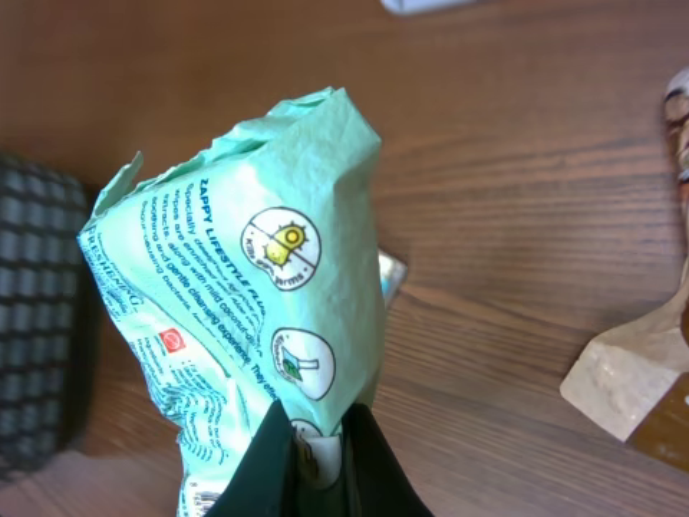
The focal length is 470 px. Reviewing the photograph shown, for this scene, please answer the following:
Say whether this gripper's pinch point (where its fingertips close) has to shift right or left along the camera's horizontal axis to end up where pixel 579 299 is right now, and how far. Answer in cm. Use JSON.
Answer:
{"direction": "right", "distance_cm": 15.5}

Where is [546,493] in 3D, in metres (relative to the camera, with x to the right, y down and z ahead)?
(0.132, 0.154, 0.306)

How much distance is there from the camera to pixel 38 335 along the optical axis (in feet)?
1.596

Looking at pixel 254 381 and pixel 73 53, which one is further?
pixel 73 53

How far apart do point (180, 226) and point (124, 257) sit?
1.8 centimetres

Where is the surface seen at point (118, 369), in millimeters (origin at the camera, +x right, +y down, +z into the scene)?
(-265, 131, 538)

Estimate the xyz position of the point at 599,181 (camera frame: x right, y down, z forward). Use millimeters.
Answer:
(166, -50, 305)

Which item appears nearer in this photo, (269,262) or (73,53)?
(269,262)

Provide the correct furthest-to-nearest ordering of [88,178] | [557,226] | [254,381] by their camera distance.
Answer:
1. [88,178]
2. [557,226]
3. [254,381]

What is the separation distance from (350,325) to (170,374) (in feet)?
0.156

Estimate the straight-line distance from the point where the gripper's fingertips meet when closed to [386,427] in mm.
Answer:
290

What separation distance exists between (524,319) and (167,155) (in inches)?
16.32

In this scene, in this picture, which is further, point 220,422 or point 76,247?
point 76,247

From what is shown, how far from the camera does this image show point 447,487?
13.33 inches

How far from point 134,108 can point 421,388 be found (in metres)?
0.473

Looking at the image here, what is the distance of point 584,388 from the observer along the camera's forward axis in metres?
0.280

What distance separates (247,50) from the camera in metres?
0.474

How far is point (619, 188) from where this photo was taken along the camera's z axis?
0.982 ft

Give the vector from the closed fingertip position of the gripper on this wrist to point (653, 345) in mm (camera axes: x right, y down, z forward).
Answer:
(173, 13, 163)

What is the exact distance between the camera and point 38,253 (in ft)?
1.565

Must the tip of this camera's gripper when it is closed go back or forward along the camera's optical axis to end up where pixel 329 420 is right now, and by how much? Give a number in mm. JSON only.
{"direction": "back", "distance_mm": 17}

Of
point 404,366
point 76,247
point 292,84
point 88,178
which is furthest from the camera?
point 88,178

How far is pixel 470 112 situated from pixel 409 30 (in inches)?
3.66

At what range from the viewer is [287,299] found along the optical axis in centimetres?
7.2

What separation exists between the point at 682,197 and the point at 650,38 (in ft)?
0.370

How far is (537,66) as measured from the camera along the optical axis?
1.084ft

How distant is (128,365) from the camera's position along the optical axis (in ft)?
1.738
